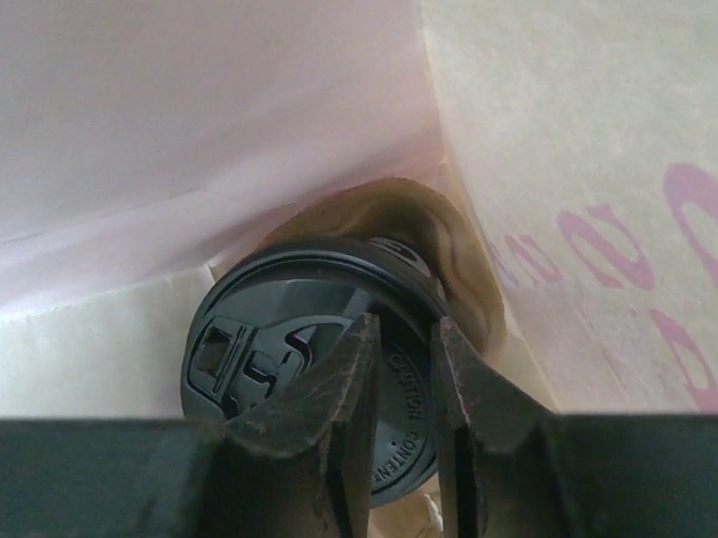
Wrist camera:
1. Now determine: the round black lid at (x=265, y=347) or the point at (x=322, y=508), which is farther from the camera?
The round black lid at (x=265, y=347).
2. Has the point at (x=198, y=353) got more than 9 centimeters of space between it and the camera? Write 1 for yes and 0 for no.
1
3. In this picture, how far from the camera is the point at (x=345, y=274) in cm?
15.6 centimeters.
